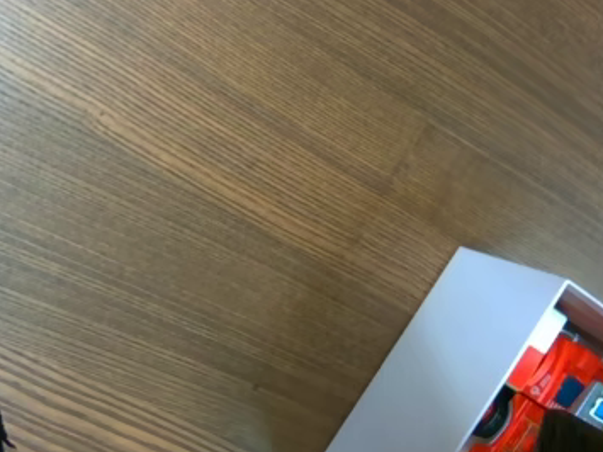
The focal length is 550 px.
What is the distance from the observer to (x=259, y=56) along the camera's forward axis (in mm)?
295

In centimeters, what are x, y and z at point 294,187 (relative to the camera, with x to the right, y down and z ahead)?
(-0.4, -2.1, 30.9)

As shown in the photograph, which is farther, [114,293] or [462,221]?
[462,221]

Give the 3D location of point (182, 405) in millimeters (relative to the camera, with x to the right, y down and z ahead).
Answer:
(-67, 102, 307)

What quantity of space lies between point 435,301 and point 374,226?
58 millimetres

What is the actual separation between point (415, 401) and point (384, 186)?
0.396 ft

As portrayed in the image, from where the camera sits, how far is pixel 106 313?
0.947 feet

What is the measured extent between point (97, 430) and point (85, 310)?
69mm

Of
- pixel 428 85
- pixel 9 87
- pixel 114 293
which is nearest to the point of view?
pixel 9 87

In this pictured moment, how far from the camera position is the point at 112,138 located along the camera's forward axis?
0.279 metres

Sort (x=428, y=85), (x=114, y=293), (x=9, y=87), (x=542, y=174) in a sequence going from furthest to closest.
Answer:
(x=542, y=174) > (x=428, y=85) > (x=114, y=293) > (x=9, y=87)

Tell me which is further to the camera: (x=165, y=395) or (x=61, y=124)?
(x=165, y=395)

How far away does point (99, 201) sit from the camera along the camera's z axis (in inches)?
11.06

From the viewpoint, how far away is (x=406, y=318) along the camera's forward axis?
13.32 inches

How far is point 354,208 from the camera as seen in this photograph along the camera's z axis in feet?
1.050

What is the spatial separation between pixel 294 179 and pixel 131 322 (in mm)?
118

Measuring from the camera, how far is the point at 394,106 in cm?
31.9

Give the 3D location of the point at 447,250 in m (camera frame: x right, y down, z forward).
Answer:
(0.088, 0.015, 0.340)

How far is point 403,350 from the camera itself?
328 millimetres

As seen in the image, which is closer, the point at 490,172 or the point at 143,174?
the point at 143,174

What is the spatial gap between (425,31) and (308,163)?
0.101 m

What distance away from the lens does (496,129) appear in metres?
0.339

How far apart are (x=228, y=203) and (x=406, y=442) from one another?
154mm
